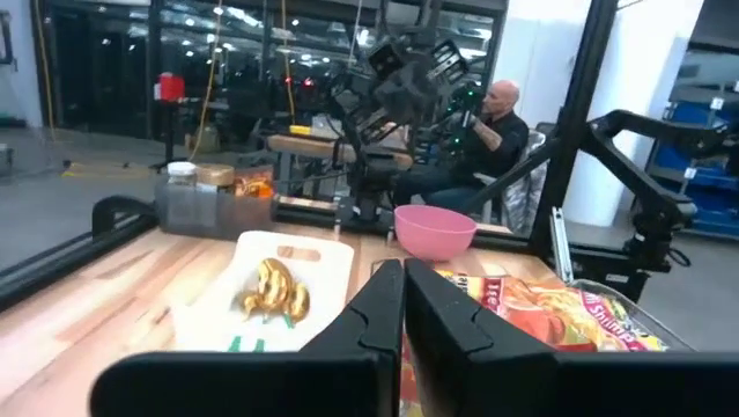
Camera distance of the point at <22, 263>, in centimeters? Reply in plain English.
Measured from the camera, the point at <22, 263> is 212.4 centimeters away.
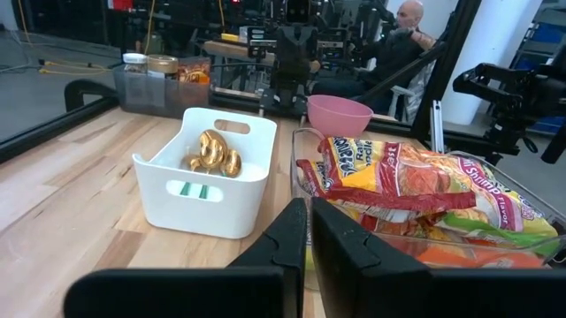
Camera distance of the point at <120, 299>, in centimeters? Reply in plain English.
Measured from the camera, the point at <120, 299> is 3.5 centimeters away.
